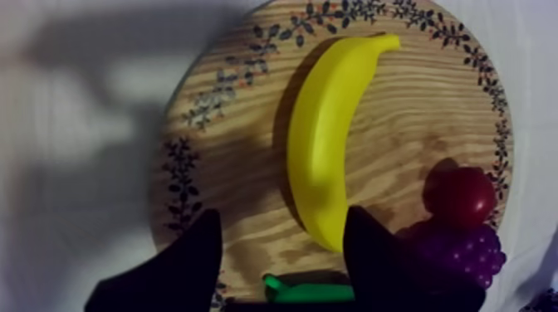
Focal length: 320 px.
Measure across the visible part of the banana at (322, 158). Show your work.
True span: about 12.8 cm
Edges: (304, 225), (357, 38)
Span in the image = sqrt((357 - 304)^2 + (225 - 38)^2) = 194 px
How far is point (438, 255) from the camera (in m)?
0.227
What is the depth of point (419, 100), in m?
0.239
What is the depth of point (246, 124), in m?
0.206
